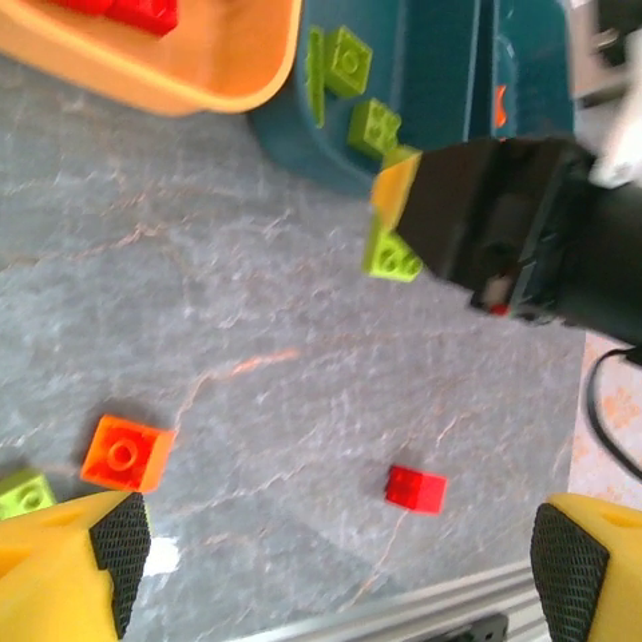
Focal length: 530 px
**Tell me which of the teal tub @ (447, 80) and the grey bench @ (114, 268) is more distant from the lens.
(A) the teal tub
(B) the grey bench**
A

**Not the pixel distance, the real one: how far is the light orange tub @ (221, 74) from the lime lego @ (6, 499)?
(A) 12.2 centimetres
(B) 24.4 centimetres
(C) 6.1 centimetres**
B

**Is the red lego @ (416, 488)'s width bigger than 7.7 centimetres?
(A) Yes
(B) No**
B

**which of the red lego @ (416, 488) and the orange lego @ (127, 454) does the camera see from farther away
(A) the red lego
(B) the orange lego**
A

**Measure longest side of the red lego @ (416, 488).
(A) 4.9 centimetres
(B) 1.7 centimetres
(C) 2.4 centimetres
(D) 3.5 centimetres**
A

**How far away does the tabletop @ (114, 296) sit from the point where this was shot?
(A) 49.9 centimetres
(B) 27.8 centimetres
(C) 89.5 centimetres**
B

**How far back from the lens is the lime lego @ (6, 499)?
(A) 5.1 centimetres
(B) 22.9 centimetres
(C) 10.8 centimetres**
B

